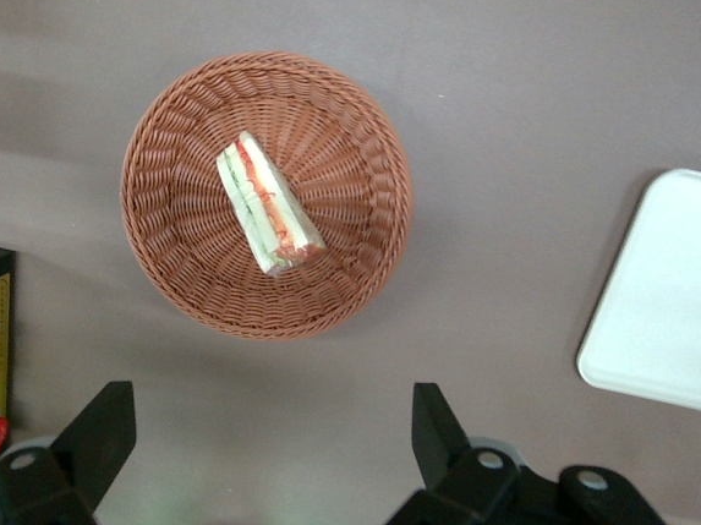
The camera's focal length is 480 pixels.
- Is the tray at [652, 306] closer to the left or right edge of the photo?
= right
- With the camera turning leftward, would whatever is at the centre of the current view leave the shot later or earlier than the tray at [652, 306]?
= later
